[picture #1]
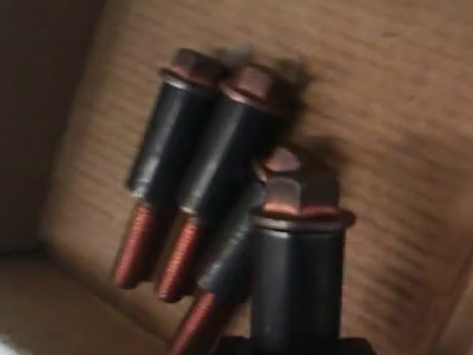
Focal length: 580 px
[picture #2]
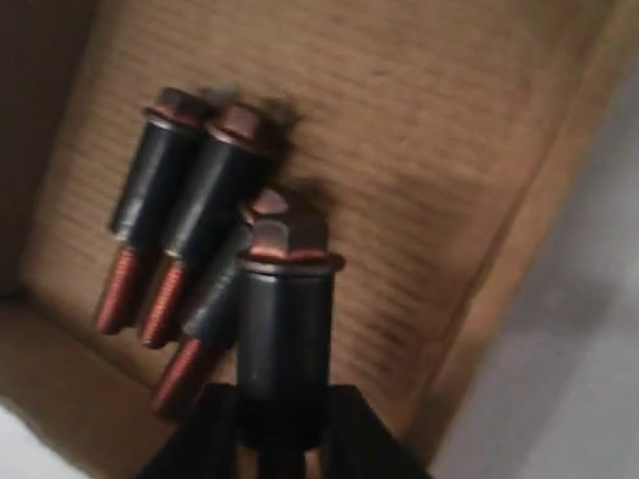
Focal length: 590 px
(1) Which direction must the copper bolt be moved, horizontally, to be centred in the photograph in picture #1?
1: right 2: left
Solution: 1
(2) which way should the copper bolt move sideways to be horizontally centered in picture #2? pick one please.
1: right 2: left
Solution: 1
